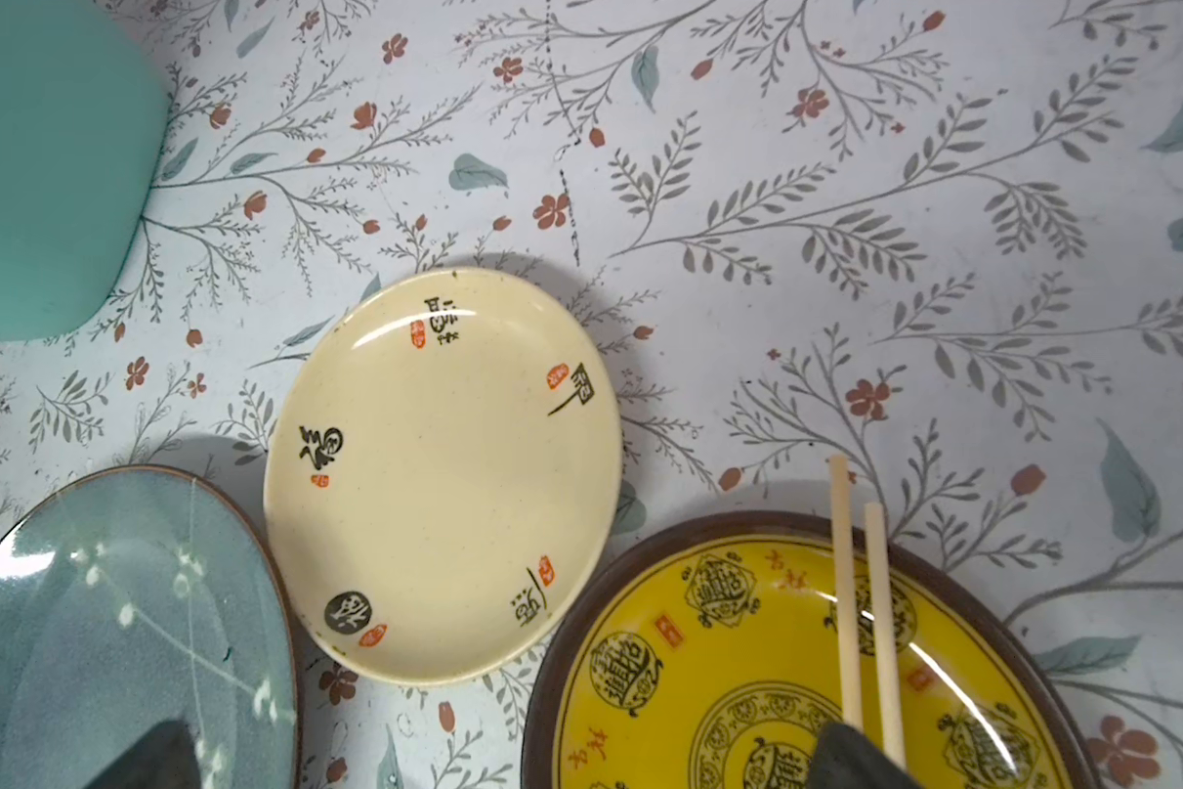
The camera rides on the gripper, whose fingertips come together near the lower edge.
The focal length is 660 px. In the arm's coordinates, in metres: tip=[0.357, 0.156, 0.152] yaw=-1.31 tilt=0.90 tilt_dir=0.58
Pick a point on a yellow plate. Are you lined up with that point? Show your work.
Yellow plate: at (443, 474)
Where the gripper would land, going straight down: (660, 713)
Gap right in the image ≈ -0.081 m
Gap up in the image ≈ 0.081 m
Image right, in the arm's axes = (cos(yaw), sin(yaw)) = (cos(-1.31), sin(-1.31)) = (0.258, -0.966)
Image up, in the arm's axes = (-sin(yaw), cos(yaw)) = (0.966, 0.258)
Move = gap right × image right + gap up × image up = -0.081 × (0.258, -0.966) + 0.081 × (0.966, 0.258) = (0.057, 0.099) m
Target = tip + move = (0.357, 0.156) + (0.057, 0.099) = (0.414, 0.255) m
Distance to move = √(0.057² + 0.099²) = 0.114 m
Lined up (within 0.02 m)? 0.114 ≥ 0.02, so no
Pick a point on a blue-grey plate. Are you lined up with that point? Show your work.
Blue-grey plate: at (117, 626)
Where the gripper would land, going straight down: (660, 713)
Gap right in the image ≈ -0.239 m
Gap up in the image ≈ 0.027 m
Image right, in the arm's axes = (cos(yaw), sin(yaw)) = (cos(-1.31), sin(-1.31)) = (0.258, -0.966)
Image up, in the arm's axes = (-sin(yaw), cos(yaw)) = (0.966, 0.258)
Move = gap right × image right + gap up × image up = -0.239 × (0.258, -0.966) + 0.027 × (0.966, 0.258) = (-0.036, 0.238) m
Target = tip + move = (0.357, 0.156) + (-0.036, 0.238) = (0.321, 0.394) m
Distance to move = √((-0.036)² + 0.238²) = 0.241 m
Lined up (within 0.02 m)? 0.241 ≥ 0.02, so no
